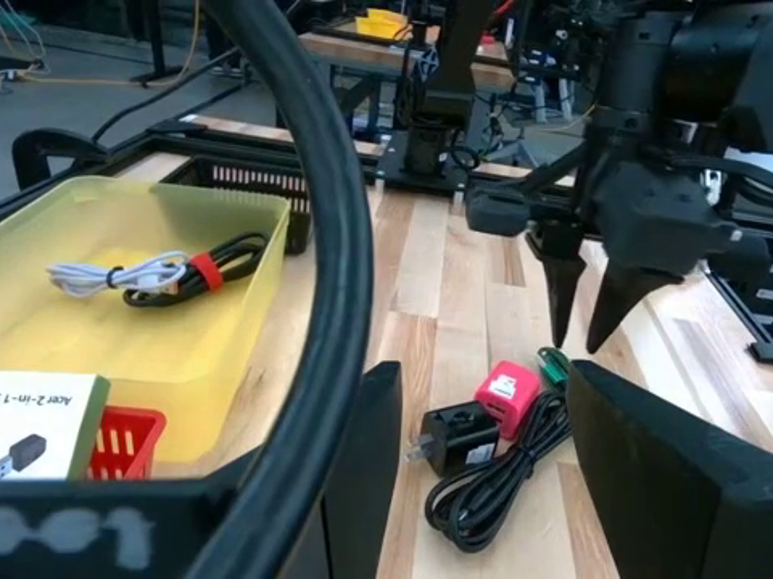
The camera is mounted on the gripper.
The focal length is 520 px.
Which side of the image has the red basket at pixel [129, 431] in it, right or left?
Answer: left
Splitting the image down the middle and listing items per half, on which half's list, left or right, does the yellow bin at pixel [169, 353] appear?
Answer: left
